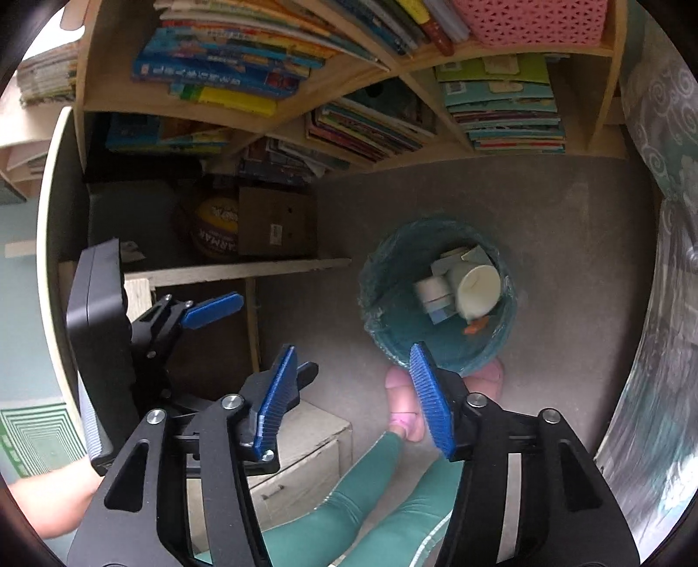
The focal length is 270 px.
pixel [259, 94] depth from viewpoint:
35 centimetres
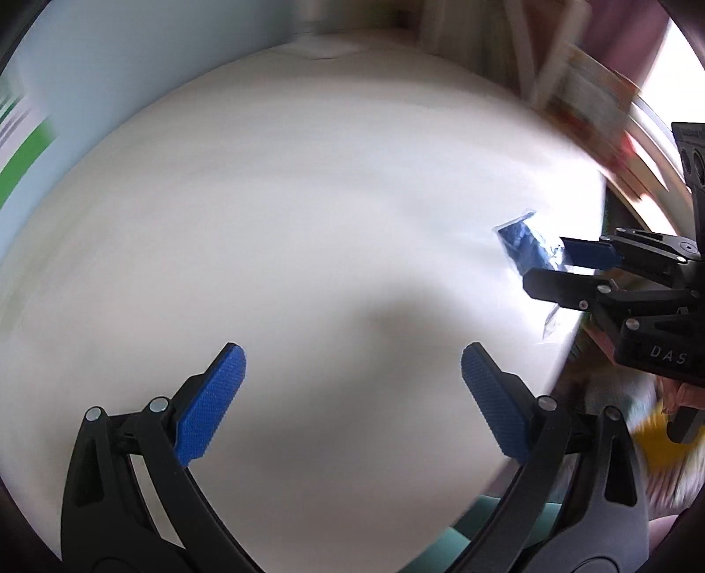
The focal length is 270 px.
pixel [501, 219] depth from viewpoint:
21 centimetres
